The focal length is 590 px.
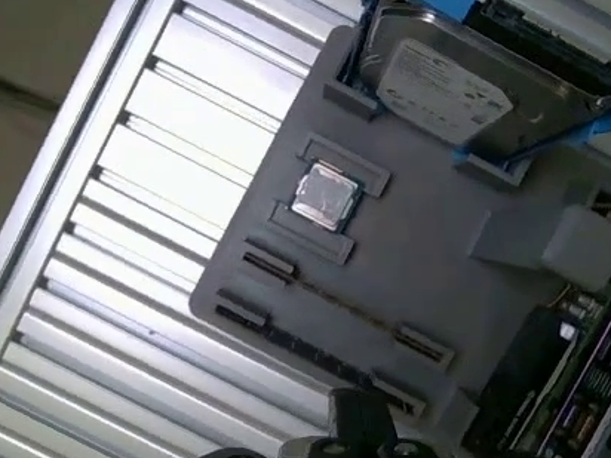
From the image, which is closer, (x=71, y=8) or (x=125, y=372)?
(x=125, y=372)

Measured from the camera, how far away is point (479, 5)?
0.223 metres

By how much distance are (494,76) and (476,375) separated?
202 mm

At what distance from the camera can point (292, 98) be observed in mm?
373

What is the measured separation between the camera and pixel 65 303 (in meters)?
0.377

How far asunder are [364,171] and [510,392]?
0.152m

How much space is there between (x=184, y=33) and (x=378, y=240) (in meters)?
0.179

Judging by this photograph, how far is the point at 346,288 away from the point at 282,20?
174 mm

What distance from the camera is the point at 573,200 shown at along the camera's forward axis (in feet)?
1.144

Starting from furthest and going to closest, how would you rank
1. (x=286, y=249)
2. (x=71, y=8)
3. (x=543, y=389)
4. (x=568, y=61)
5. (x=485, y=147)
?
(x=71, y=8) > (x=286, y=249) > (x=485, y=147) > (x=543, y=389) > (x=568, y=61)

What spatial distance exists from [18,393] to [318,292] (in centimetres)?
20.6

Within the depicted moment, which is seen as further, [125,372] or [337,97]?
[125,372]

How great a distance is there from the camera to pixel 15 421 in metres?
0.378

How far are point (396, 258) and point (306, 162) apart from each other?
0.269 feet

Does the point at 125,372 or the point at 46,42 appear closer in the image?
the point at 125,372

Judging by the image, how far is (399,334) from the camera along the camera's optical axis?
13.95 inches

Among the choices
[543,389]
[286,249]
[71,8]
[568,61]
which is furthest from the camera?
[71,8]

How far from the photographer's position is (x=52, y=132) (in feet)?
1.223

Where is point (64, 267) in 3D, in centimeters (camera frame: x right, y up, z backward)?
(-15.4, -2.5, -37.6)

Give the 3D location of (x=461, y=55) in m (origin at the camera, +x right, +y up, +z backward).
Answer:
(0.063, 0.070, -0.237)

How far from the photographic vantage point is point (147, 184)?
37.5 centimetres

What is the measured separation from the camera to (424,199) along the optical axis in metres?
0.366

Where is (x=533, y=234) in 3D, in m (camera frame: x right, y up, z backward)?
(0.104, -0.003, -0.266)
